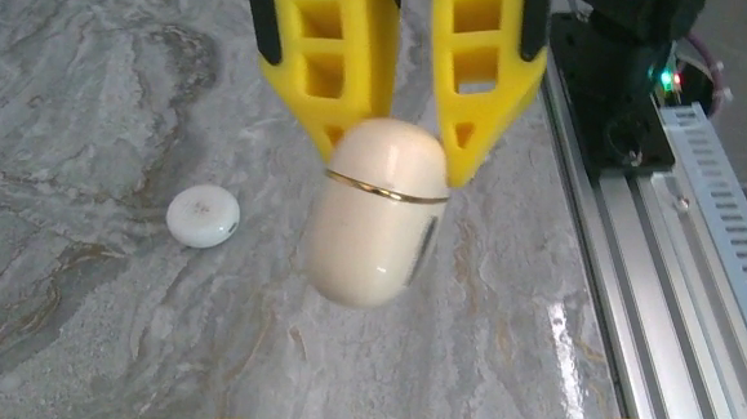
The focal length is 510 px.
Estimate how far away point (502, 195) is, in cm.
38.8
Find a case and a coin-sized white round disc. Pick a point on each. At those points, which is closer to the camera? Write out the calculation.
Case: pixel (378, 215), depth ~ 10.3 cm
Coin-sized white round disc: pixel (204, 217), depth ~ 34.9 cm
Compare the depths: 10.3 < 34.9
Answer: case
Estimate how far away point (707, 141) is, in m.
0.421
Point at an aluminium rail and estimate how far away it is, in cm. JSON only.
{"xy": [671, 285], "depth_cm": 35.1}
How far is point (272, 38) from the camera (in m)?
0.116
